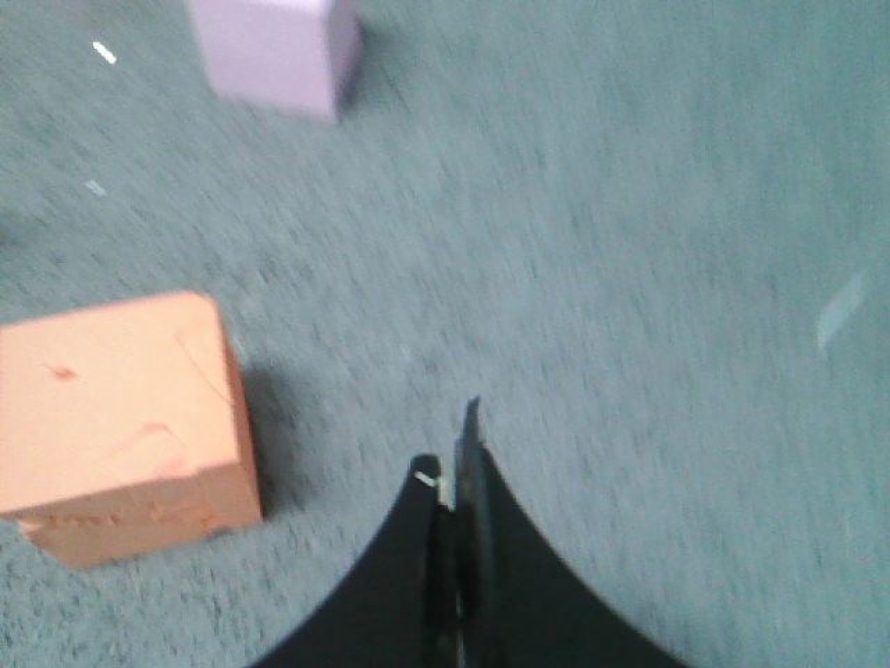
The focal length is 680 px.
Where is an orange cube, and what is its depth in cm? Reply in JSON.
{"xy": [128, 451], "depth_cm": 19.3}
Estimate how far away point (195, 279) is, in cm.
29.6
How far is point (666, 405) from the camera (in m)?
0.29
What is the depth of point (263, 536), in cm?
24.1
